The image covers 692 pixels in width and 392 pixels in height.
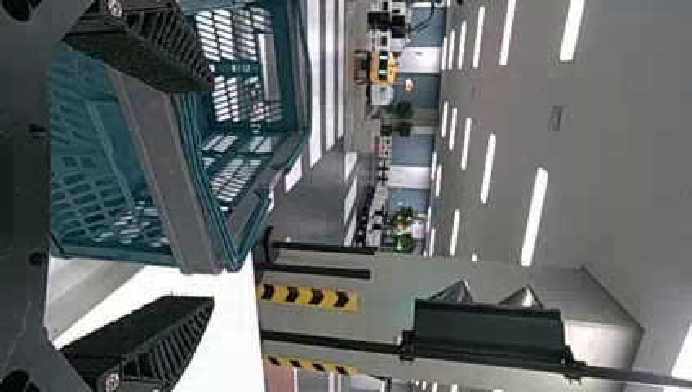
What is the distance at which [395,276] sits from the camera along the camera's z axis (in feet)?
9.499

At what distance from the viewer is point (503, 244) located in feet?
17.020

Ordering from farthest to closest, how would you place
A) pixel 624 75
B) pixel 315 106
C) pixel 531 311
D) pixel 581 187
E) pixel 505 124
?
pixel 505 124
pixel 315 106
pixel 581 187
pixel 624 75
pixel 531 311

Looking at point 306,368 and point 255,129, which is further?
point 306,368

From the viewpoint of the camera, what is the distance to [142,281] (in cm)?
36.7

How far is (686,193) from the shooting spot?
6.636ft

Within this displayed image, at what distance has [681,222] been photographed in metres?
2.045

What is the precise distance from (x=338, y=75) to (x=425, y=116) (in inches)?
285.77

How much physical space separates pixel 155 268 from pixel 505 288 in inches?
111.52

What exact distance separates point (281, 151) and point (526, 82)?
5180mm

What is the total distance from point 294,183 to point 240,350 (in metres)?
2.949

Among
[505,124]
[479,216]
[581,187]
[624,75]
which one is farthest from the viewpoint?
[479,216]

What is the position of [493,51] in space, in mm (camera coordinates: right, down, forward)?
(2738, -2654, 6527)

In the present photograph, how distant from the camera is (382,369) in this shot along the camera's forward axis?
2.690 m

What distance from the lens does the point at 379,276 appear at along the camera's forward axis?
2890 millimetres

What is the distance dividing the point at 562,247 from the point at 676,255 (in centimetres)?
138.1

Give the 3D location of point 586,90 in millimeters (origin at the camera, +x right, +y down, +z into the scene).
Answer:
(2179, -941, 3176)

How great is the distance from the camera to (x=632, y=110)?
254.2 cm

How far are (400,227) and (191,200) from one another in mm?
10665

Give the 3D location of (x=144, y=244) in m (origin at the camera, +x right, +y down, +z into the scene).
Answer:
(-0.166, 0.041, 0.289)

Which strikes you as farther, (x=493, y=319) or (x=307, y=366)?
(x=307, y=366)

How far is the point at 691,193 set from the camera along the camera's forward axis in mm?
1998

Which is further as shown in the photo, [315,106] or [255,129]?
[315,106]
